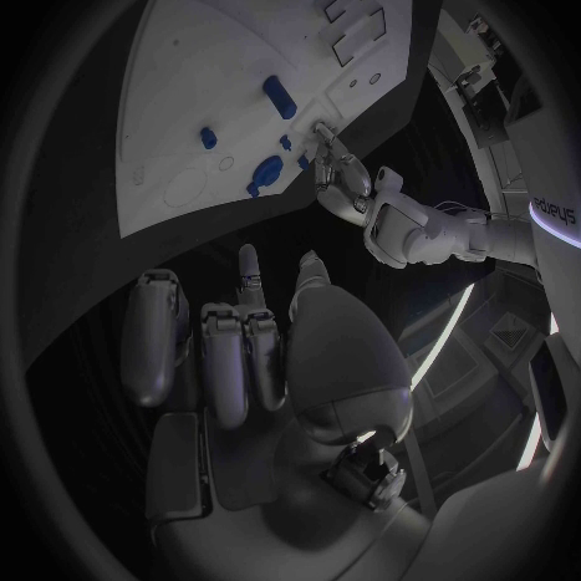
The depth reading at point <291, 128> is 21.2 cm.
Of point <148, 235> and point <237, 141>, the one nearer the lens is point <237, 141>.
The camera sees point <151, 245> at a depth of 22.0 cm.
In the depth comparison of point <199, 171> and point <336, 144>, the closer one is point <199, 171>.
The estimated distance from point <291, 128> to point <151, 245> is 27.6 cm.
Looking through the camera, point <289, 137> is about 23.1 cm away.
